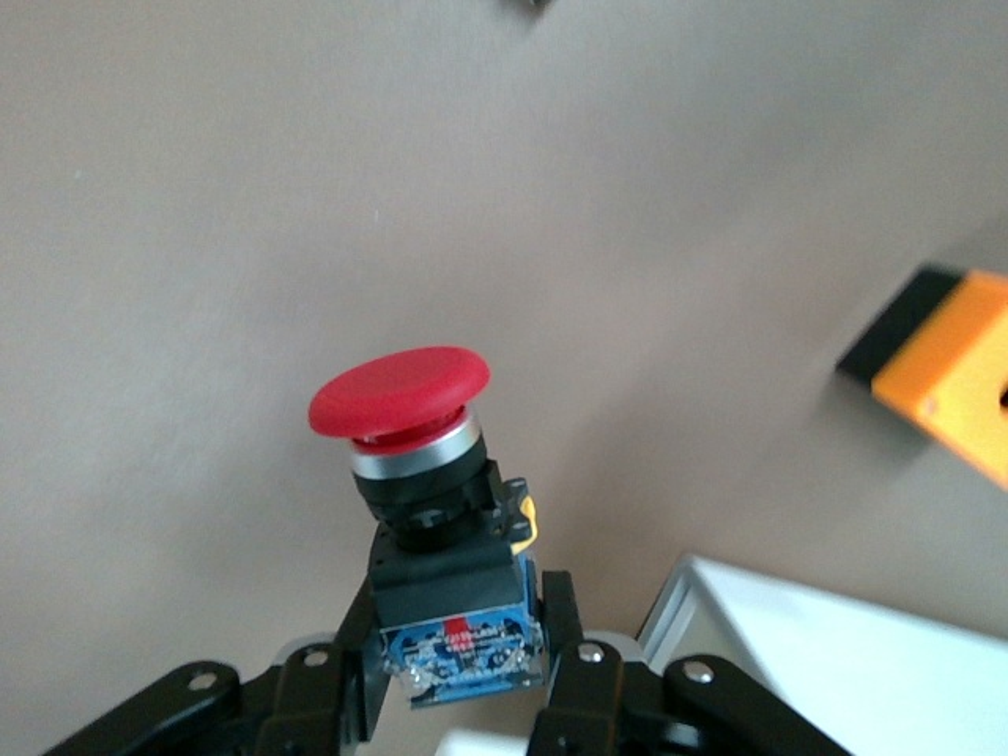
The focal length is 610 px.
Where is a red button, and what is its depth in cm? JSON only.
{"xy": [407, 389], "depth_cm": 12.8}
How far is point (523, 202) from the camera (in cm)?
28.8
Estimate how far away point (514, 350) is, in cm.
31.4
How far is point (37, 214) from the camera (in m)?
0.268
